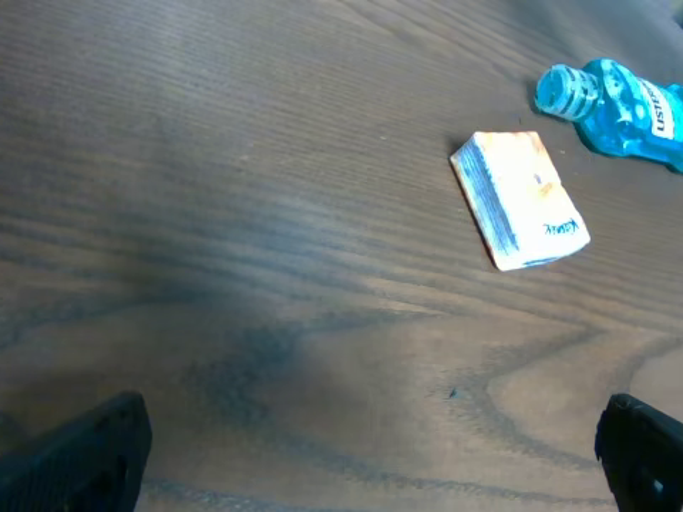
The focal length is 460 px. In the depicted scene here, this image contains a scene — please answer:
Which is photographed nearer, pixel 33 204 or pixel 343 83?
pixel 33 204

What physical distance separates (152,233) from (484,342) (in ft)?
0.507

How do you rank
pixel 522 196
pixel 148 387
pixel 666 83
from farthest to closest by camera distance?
1. pixel 666 83
2. pixel 522 196
3. pixel 148 387

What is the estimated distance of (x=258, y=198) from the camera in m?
0.203

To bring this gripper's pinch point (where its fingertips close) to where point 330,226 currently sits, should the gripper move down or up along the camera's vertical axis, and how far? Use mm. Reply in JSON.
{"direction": "up", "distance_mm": 47}

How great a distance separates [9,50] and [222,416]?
6.44 inches

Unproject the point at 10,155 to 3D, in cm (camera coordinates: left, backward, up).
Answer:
(11.8, -17.2, 3.6)

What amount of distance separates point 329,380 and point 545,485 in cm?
11.3

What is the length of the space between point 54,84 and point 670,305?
0.360 m

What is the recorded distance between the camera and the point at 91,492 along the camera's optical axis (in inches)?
3.41

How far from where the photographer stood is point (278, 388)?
175 mm

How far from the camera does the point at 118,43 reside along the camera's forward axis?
207 mm

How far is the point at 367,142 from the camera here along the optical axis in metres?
0.241

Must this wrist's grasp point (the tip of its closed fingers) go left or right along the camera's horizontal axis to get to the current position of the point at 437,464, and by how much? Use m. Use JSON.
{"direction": "right", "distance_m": 0.034}

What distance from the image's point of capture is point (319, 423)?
17.5cm

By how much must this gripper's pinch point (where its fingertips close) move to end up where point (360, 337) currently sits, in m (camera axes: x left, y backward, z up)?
(-0.003, -0.101, -0.001)

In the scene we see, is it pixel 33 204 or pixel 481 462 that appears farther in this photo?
pixel 481 462

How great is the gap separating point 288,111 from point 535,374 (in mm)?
179

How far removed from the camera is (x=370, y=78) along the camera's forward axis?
26.1 cm

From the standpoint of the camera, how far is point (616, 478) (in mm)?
82

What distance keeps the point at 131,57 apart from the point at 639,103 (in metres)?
0.313

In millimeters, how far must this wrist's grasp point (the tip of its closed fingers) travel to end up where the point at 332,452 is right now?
87

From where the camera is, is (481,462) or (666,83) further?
(666,83)

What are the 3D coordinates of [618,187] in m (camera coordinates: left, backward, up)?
(-0.199, -0.319, 0.050)

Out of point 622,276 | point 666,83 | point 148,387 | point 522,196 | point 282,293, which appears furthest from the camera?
point 666,83

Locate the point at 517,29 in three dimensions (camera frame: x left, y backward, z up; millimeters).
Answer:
(-136, -348, 176)

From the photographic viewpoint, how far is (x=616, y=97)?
302 millimetres
